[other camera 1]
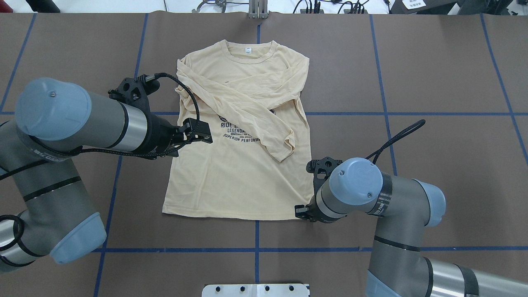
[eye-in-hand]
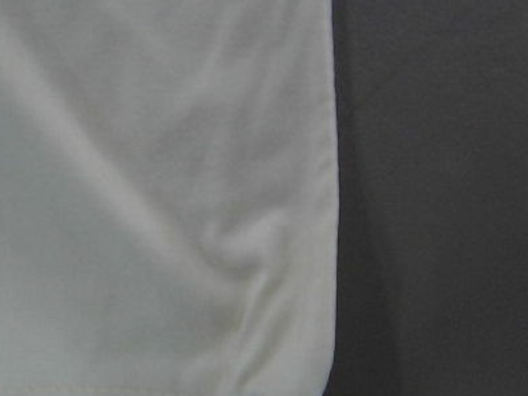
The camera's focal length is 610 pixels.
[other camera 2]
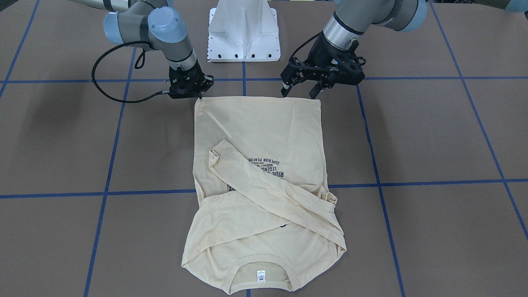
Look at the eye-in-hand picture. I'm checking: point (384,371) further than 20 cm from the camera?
Nope
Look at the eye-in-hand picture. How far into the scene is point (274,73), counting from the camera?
15.0 cm
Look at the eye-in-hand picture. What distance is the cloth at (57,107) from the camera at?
15.1 cm
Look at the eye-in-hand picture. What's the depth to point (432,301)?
16.1 cm
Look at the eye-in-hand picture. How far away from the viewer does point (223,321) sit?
15.9 cm
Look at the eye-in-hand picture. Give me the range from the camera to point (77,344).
16.1 cm
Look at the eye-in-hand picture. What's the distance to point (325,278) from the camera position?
15.8 cm
